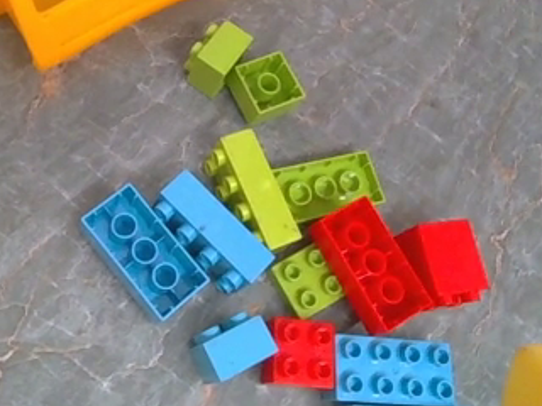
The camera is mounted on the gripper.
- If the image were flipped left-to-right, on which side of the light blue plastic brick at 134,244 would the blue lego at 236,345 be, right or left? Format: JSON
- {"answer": "left"}
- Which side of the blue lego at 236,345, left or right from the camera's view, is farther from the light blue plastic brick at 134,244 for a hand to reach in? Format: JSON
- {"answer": "right"}
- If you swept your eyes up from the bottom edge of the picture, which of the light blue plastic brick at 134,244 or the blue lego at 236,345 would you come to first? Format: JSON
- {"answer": "the blue lego"}
